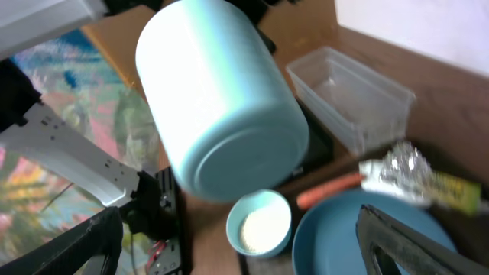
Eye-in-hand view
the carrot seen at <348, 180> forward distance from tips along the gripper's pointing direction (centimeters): 31.0
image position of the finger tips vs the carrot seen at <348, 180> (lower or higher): lower
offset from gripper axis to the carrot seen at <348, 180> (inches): right: 7.6 and down: 7.6
